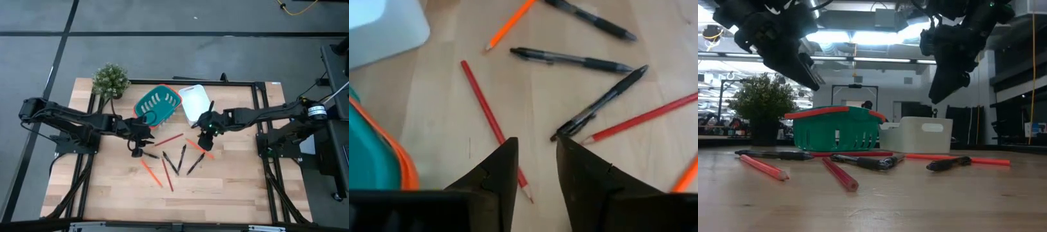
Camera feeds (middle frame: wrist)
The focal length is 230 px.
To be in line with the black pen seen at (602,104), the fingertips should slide 80 mm right.
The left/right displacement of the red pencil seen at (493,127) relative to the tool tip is 34 mm left.
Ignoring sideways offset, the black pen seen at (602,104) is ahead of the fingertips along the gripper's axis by 129 mm.
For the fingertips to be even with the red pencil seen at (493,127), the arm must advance 115 mm.
